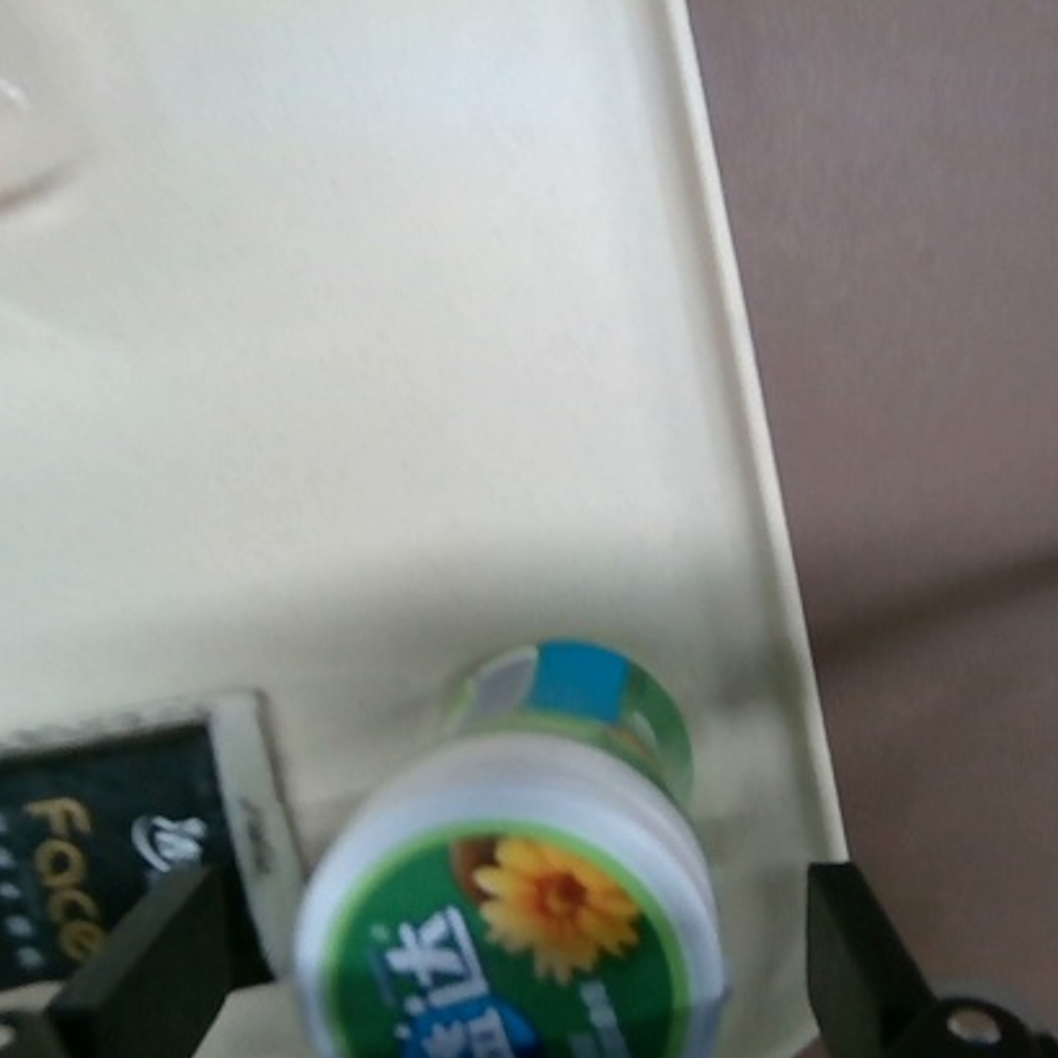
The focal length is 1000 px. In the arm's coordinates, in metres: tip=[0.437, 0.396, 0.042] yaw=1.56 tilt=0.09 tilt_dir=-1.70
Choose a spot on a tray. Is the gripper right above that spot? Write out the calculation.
Tray: pixel (349, 388)
Where the gripper would land: (524, 874)
Error right in the image ~ -0.041 m
Error up in the image ~ 0.078 m
Image right, in the arm's axes = (cos(yaw), sin(yaw)) = (cos(1.56), sin(1.56)) = (0.011, 1.000)
Image up, in the arm's axes = (-sin(yaw), cos(yaw)) = (-1.000, 0.011)
Move = error right * image right + error up * image up = -0.041 * (0.011, 1.000) + 0.078 * (-1.000, 0.011) = (-0.078, -0.040) m
Goal = tip + move = (0.437, 0.396) + (-0.078, -0.040) = (0.359, 0.356) m
Distance to move = sqrt((-0.078)**2 + (-0.040)**2) = 0.088 m
Lined up (within 0.02 m)? 0.088 >= 0.02, so no
